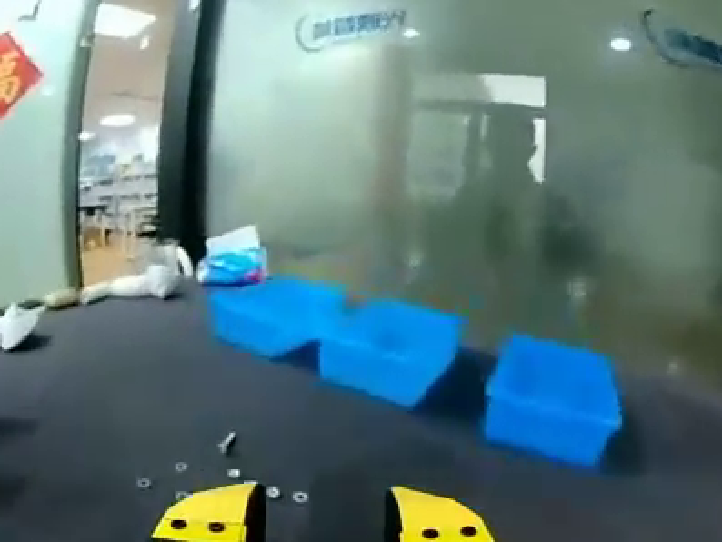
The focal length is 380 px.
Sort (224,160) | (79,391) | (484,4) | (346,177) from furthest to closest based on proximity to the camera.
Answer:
(224,160), (346,177), (484,4), (79,391)

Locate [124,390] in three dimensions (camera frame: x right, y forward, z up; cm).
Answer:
(-22.9, 31.1, -11.3)

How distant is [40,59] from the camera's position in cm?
104.9

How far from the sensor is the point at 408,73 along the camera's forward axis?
0.600 m

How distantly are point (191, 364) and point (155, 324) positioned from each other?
151mm

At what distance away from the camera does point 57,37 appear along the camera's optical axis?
107.8cm

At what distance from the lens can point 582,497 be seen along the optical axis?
0.219 m

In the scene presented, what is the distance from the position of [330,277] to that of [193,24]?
2.495 feet

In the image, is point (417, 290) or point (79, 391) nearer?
point (79, 391)

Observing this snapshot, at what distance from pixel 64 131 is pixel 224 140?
3.608 ft

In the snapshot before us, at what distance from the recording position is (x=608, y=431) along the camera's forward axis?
24.5cm

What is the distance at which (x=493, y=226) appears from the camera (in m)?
0.572

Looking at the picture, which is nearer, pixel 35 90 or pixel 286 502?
pixel 286 502

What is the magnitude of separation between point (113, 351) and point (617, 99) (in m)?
0.767

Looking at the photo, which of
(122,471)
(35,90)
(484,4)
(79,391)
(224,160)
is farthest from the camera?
(35,90)

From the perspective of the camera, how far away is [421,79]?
590mm

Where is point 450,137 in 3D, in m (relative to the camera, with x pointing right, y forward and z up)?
(0.145, 0.585, 0.216)

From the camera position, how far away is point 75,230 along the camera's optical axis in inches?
54.71

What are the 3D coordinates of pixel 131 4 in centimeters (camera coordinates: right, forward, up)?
(-100.7, 123.2, 128.4)

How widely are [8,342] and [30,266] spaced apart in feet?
4.379

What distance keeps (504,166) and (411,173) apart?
6.17 inches

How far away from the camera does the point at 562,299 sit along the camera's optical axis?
529 millimetres

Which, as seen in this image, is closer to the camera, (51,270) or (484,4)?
(484,4)
